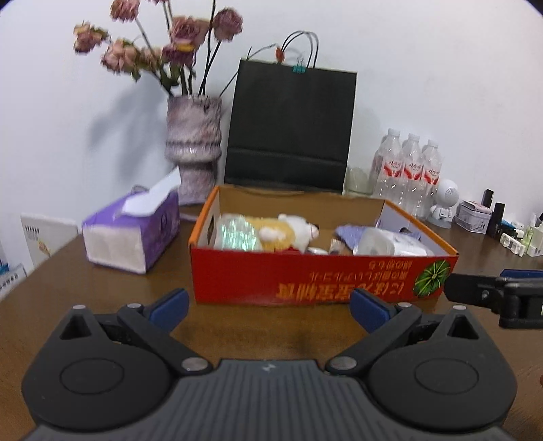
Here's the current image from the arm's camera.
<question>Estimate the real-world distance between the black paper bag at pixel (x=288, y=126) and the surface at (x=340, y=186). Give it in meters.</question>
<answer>0.167m</answer>
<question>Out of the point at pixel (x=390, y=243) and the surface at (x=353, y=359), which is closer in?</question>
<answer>the surface at (x=353, y=359)</answer>
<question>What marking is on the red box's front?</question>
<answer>There is a green leafy design near the right end of its front.</answer>
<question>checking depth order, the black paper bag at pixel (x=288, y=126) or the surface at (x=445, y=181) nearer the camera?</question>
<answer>the black paper bag at pixel (x=288, y=126)</answer>
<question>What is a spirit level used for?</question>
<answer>A spirit level is used to check whether a surface is perfectly horizontal or vertical.</answer>
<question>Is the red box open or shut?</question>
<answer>The red box is open at the top, with things inside it.</answer>
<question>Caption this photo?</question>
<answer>Open red box on a wooden table</answer>
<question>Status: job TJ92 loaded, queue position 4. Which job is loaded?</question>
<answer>The loaded job is TJ92.</answer>
